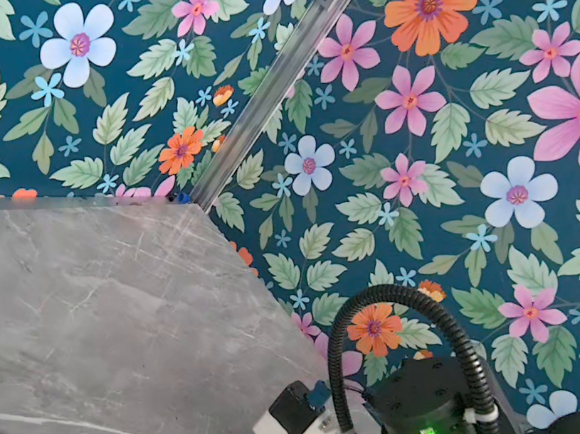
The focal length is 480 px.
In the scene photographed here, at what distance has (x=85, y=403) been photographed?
0.40 metres

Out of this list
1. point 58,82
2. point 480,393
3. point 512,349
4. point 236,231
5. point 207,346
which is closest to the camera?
point 480,393

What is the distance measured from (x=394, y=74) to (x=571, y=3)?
0.711 feet

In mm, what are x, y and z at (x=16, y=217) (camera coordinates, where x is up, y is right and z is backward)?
(-1, -311, -517)

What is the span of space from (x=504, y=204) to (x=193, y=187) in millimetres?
497

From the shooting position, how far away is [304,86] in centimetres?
80.9

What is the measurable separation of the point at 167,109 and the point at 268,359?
355 millimetres

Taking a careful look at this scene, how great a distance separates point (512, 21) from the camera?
2.217 feet

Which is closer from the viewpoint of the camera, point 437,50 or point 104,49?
point 104,49

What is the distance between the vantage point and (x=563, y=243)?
2.139 ft

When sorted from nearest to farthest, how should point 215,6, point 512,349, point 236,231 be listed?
point 215,6 → point 512,349 → point 236,231

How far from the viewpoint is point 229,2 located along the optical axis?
636 millimetres

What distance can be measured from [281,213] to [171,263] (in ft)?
0.81

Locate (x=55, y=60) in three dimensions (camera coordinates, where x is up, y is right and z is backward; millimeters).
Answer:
(151, -248, -502)

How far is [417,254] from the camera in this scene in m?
0.73

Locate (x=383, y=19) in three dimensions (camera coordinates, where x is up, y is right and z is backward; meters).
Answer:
(0.263, 0.129, -0.751)

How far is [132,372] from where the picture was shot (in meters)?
0.46

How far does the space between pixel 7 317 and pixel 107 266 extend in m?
0.15

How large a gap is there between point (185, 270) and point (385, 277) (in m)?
0.31

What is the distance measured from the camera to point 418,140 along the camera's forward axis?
2.399ft

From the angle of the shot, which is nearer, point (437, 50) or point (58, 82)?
point (58, 82)

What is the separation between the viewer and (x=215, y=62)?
0.69m

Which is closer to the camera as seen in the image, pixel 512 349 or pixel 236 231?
pixel 512 349
